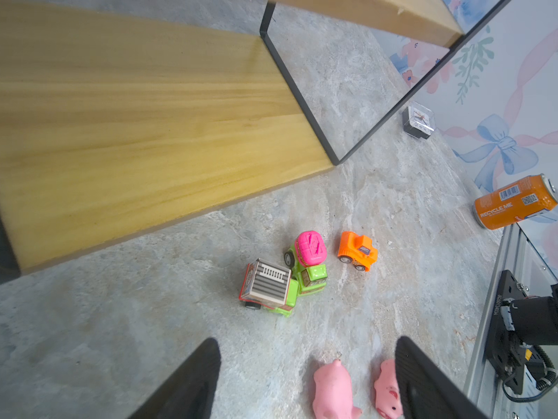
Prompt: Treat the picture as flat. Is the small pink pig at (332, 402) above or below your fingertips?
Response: In the picture, the small pink pig at (332, 402) is below the fingertips.

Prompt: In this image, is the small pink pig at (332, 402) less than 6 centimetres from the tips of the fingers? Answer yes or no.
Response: No

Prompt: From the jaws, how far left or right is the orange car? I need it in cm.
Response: About 5.4 centimetres right, I think.

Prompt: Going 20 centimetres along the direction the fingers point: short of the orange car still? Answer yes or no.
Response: No

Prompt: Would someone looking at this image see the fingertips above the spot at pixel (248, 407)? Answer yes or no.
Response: Yes.

